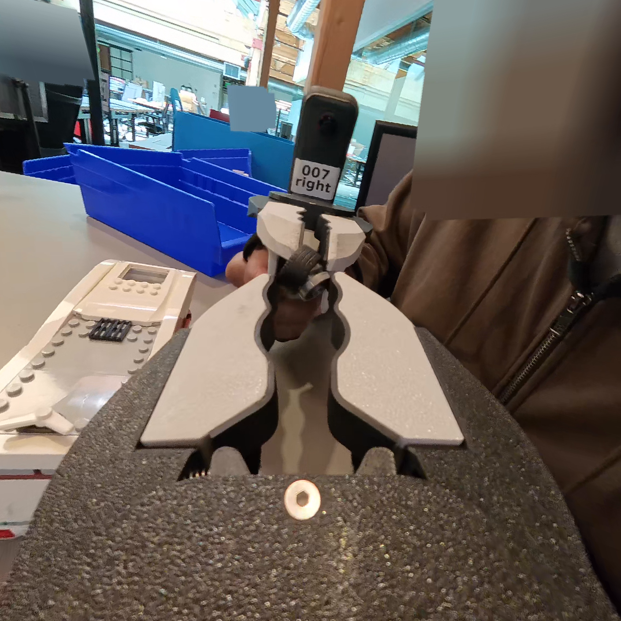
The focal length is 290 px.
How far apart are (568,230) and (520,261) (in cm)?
4.3

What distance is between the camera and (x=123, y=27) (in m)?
4.673

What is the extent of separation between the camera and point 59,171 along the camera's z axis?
2.314 ft

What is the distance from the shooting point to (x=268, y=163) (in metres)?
0.873

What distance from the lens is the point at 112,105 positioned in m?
4.053

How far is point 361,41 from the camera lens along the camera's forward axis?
13.557 ft

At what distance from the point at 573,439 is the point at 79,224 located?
61.6 centimetres

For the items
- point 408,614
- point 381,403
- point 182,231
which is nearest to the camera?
point 408,614

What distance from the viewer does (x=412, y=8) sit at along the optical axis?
10.051 feet

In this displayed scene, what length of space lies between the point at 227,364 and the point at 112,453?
31 mm

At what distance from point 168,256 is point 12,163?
6.336ft

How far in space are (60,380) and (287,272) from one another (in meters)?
0.114

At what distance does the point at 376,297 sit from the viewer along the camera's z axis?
109mm

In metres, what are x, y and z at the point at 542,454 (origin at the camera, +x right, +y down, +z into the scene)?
(0.173, 0.107, 0.228)

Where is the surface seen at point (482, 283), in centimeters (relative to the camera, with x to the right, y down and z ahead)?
(16.2, -2.6, 28.1)

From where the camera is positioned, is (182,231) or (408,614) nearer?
(408,614)

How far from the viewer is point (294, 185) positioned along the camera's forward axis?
0.260 metres

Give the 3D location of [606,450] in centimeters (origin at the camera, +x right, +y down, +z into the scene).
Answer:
(19.1, 9.0, 19.9)

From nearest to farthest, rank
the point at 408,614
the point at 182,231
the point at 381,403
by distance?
1. the point at 408,614
2. the point at 381,403
3. the point at 182,231

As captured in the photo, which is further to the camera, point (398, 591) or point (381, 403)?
point (381, 403)

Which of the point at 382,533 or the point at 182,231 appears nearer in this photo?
the point at 382,533

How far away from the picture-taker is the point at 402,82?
4400 mm

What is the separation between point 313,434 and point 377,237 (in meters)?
0.286
